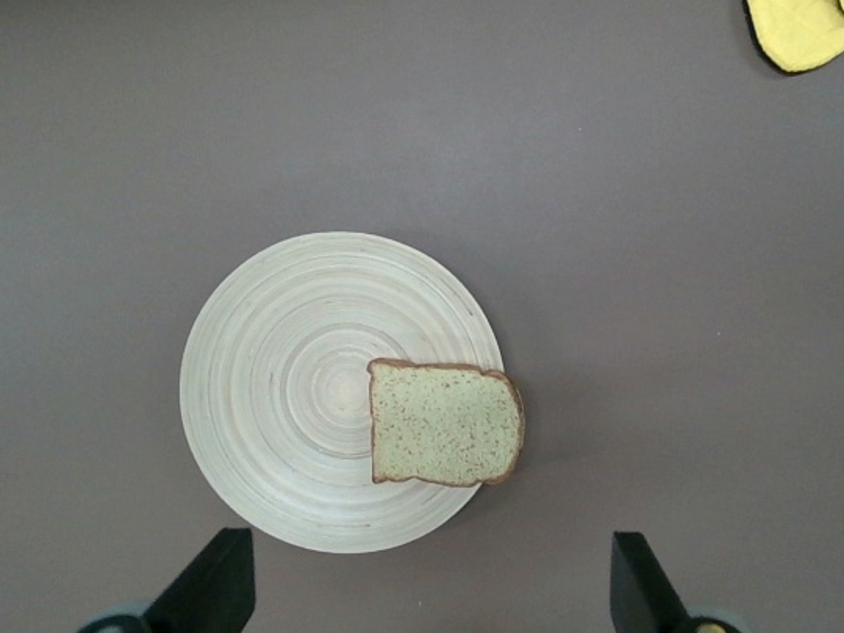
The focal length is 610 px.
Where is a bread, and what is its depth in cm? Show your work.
Pixel: (443, 424)
Edge pixels: (371, 419), (524, 428)
Apparent span = sqrt((524 - 371)**2 + (428 - 419)**2) = 153 px
Physical span ~ 14.3 cm
Distance from the camera = focal length * physical span / apparent span = 610 * 14.3 / 153 = 57.0 cm
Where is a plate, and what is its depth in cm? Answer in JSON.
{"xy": [344, 504], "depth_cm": 57.9}
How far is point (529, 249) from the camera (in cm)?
57.4
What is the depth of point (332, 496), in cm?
58.0
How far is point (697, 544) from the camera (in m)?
0.605
